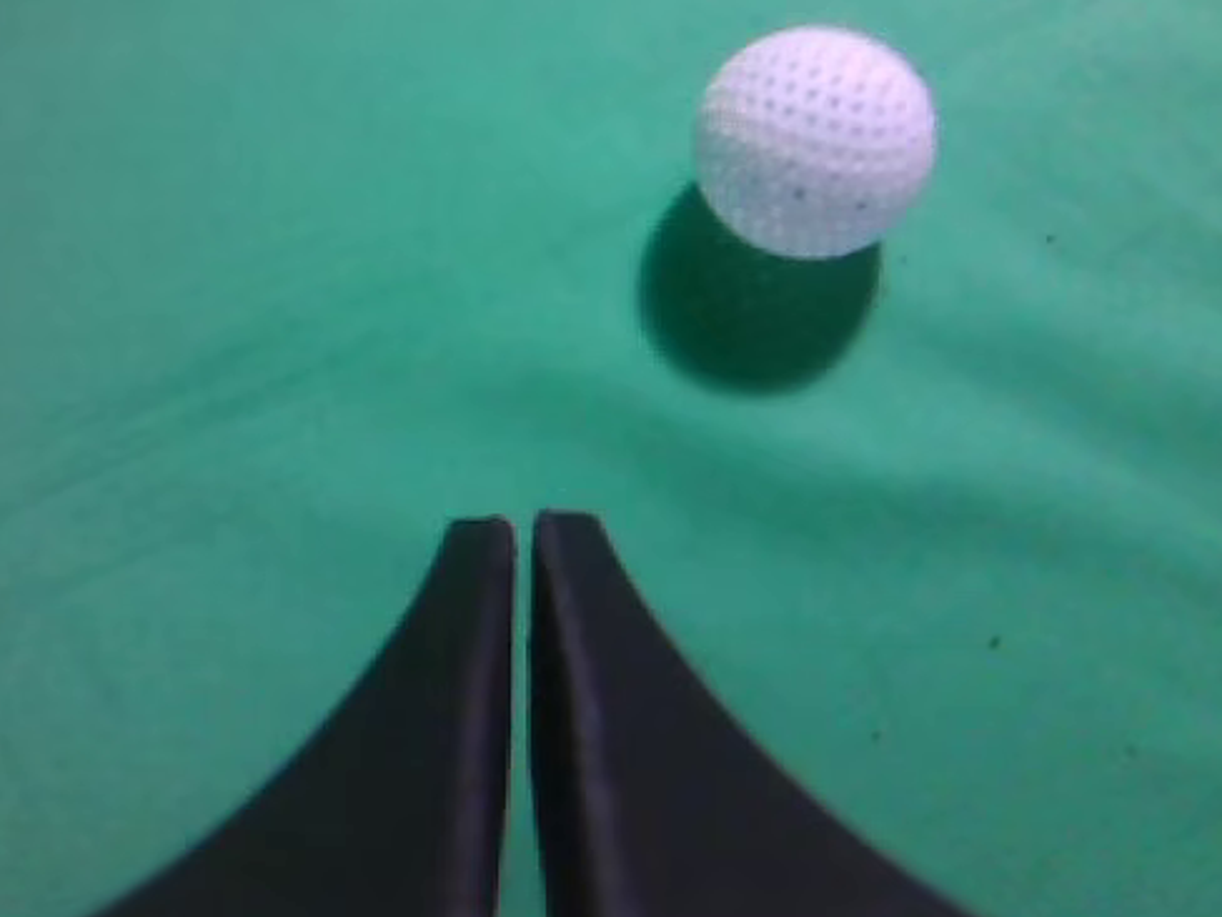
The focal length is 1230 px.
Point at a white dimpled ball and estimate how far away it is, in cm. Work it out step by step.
Position in the image: (815, 129)
Edge pixels: (697, 144), (935, 144)
Apparent size = 935 - 697 = 238 px
Real size ≈ 3.9 cm
Distance = focal length · real size / apparent size = 1230 · 3.9 / 238 = 20.2 cm
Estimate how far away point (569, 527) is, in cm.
11.2
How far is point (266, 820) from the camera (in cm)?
6.9
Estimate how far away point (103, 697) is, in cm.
21.3
